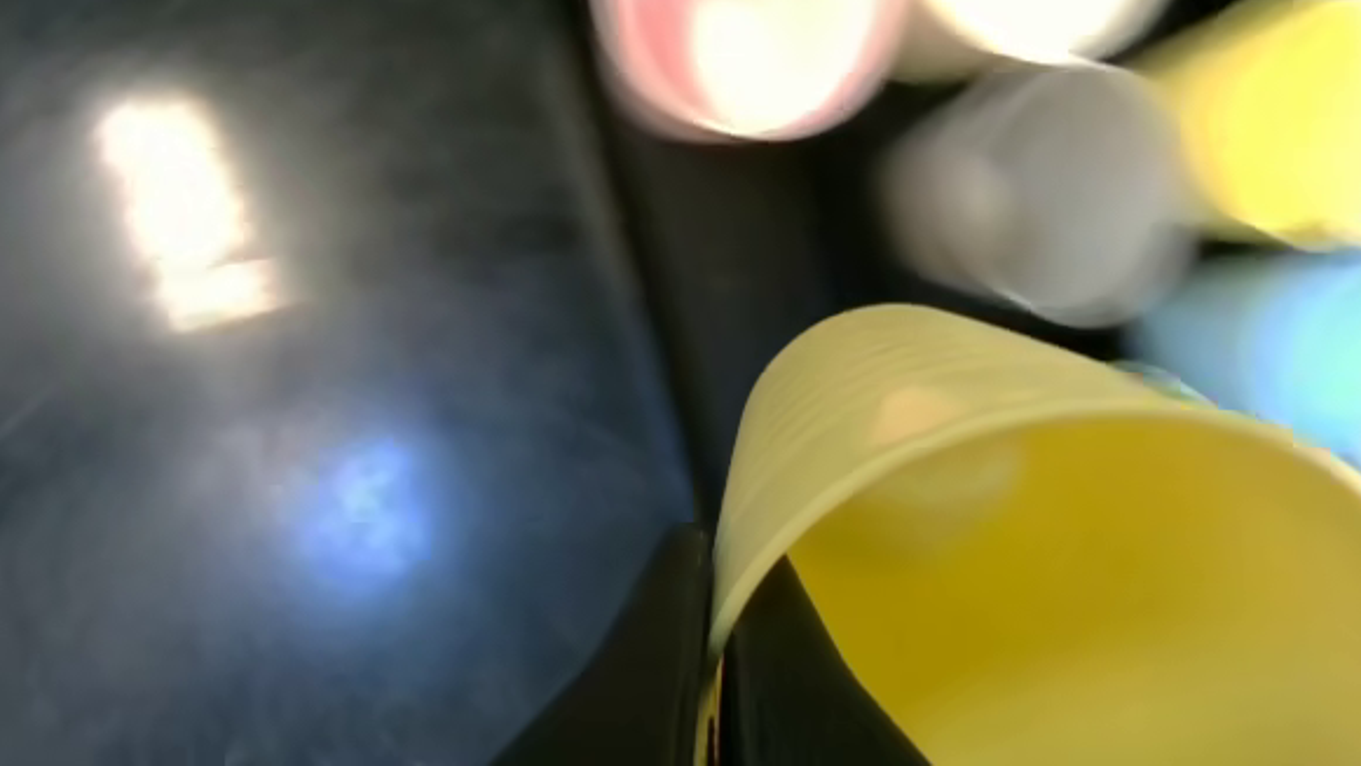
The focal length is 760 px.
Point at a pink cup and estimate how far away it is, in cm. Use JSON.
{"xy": [753, 19], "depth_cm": 19.6}
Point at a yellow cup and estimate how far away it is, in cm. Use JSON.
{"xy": [1069, 556], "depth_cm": 12.3}
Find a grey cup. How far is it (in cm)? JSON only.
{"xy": [1045, 183], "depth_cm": 23.1}
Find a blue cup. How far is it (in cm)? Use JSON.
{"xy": [1327, 345], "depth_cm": 24.8}
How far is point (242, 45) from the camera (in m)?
0.251
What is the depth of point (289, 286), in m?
0.261
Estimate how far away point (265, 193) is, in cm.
25.7
